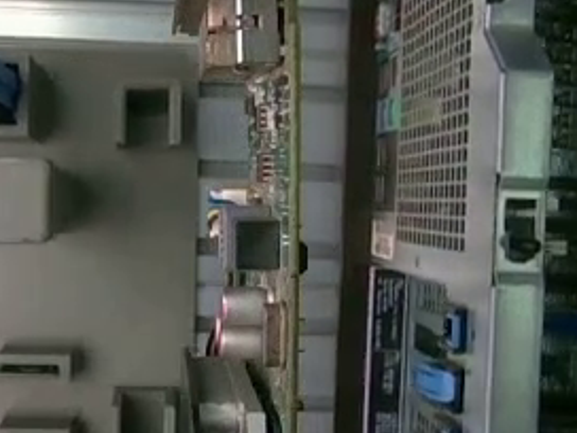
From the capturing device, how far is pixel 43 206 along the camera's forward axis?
0.893 feet

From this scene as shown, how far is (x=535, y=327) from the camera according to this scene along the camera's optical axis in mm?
271

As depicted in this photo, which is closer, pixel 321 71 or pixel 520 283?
pixel 520 283

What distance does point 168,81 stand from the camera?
14.87 inches

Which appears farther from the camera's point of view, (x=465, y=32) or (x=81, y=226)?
(x=81, y=226)

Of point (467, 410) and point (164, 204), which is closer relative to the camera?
point (467, 410)

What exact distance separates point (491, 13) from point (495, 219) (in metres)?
0.068

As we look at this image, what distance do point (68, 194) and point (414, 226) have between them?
0.168m

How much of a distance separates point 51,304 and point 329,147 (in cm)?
16.1

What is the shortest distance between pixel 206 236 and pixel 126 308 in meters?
0.055

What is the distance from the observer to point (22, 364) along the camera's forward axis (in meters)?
0.385

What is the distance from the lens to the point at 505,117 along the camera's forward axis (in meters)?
0.268

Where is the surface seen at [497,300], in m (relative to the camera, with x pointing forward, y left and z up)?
(0.269, -0.064, -0.026)

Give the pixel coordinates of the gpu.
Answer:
(257, 240)

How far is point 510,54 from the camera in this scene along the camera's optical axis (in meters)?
0.274

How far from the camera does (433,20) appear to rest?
0.337 m

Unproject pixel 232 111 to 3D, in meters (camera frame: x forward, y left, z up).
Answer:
(0.425, 0.029, 0.053)

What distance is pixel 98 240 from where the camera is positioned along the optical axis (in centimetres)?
41.2
